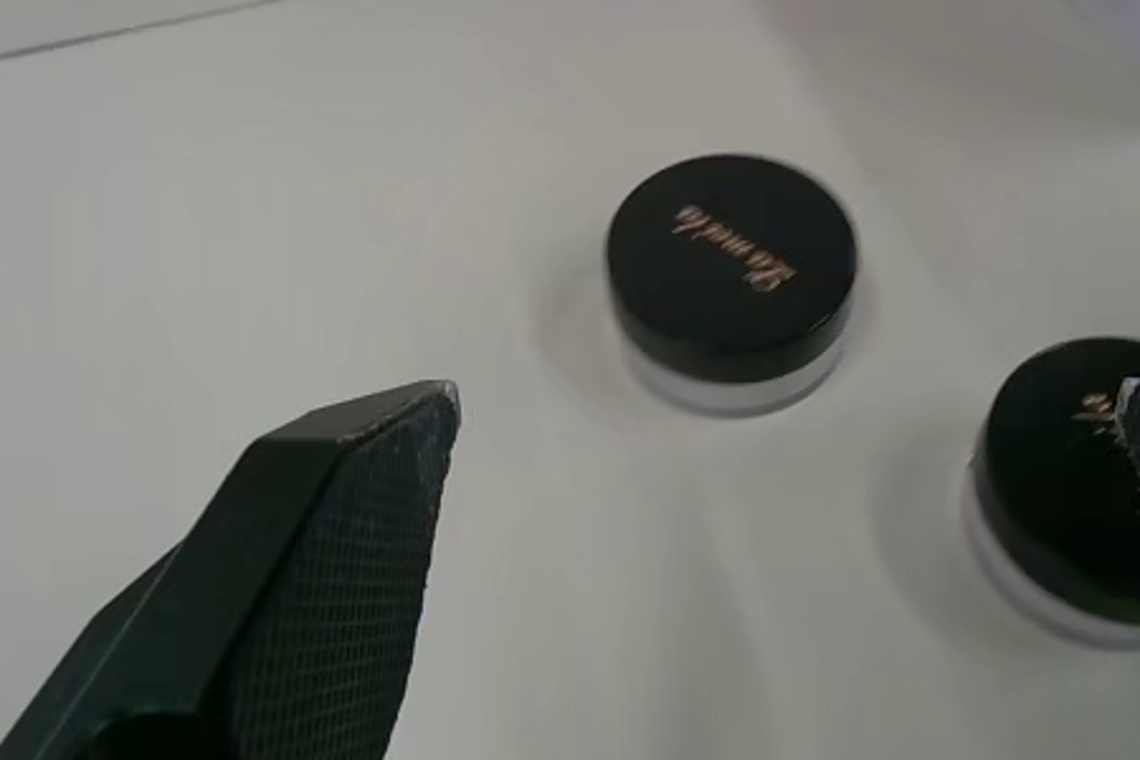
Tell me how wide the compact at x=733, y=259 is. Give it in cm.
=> 4.8 cm
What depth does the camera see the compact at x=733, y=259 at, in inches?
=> 8.0 in
